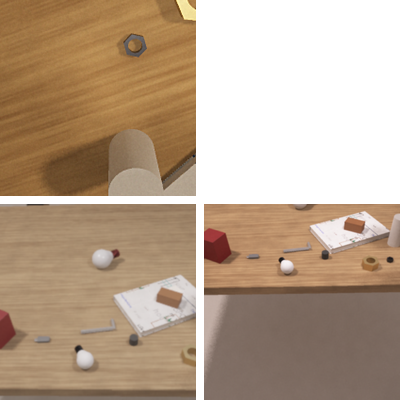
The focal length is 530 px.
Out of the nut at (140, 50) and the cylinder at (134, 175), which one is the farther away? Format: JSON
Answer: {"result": "nut"}
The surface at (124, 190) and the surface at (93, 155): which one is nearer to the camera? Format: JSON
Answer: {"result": "surface at (124, 190)"}
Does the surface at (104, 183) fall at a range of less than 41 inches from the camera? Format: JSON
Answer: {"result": true}
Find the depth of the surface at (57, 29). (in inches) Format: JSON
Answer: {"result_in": 16.2}
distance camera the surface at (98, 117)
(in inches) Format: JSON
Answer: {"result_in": 16.9}
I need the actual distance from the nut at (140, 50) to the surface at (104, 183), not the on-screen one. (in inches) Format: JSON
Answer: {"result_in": 4.6}
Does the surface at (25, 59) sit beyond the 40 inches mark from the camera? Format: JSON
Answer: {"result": false}
